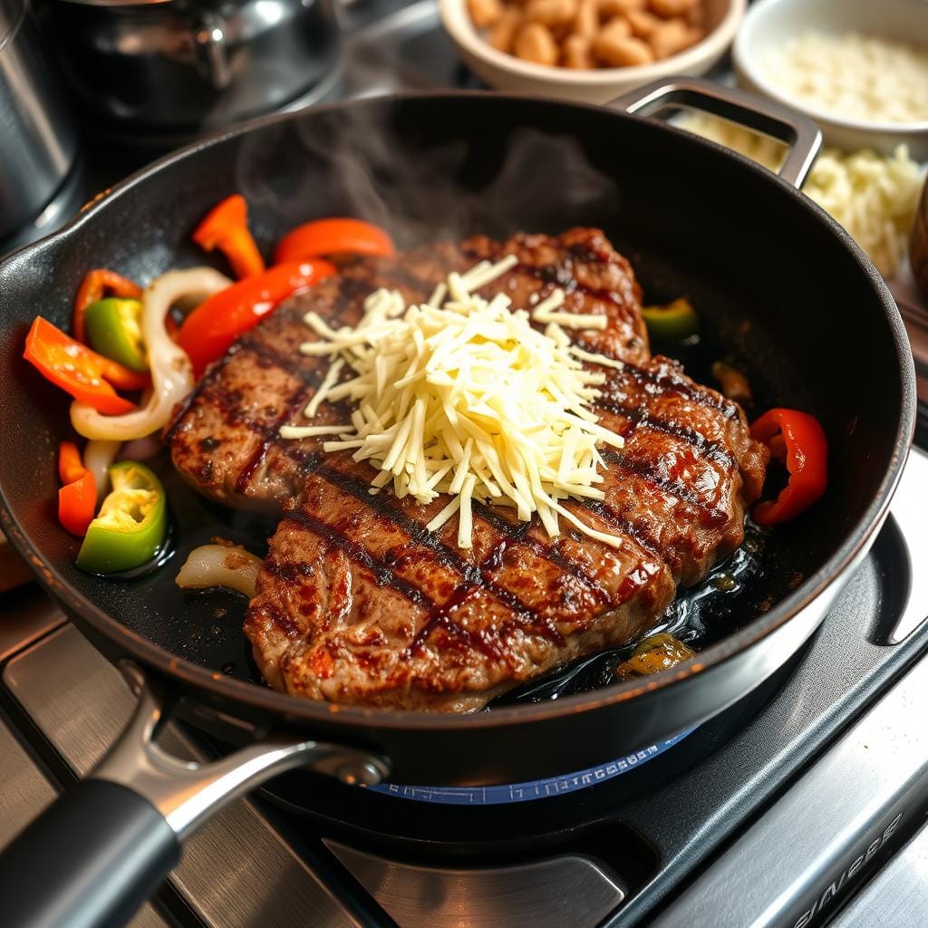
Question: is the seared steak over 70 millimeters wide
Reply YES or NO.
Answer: YES.

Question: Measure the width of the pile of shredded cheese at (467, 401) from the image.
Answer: A gripper closing on the pile of shredded cheese at (467, 401) needs an opening of about 101 millimeters.

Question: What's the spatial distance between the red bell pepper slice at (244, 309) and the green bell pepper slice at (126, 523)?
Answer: The segment joining the red bell pepper slice at (244, 309) and the green bell pepper slice at (126, 523) has a length of 95 millimeters.

